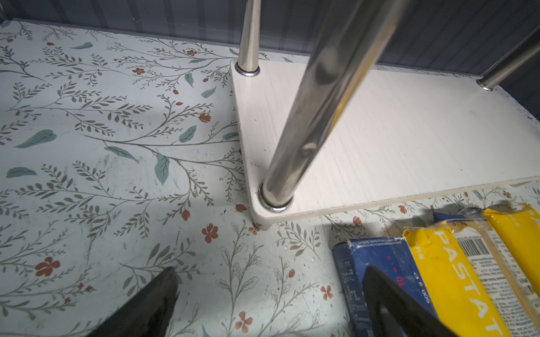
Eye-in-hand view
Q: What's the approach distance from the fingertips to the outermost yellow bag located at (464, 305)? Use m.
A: 0.043m from the fingertips.
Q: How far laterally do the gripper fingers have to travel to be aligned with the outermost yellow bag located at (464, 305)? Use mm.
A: Roughly 187mm to the right for the outermost yellow bag located at (464, 305).
